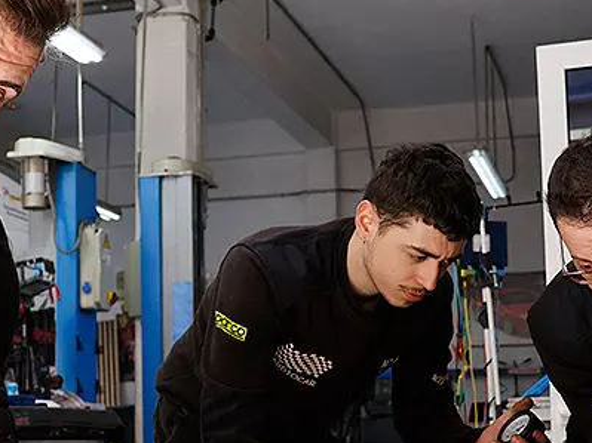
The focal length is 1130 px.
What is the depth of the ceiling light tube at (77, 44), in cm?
594.1
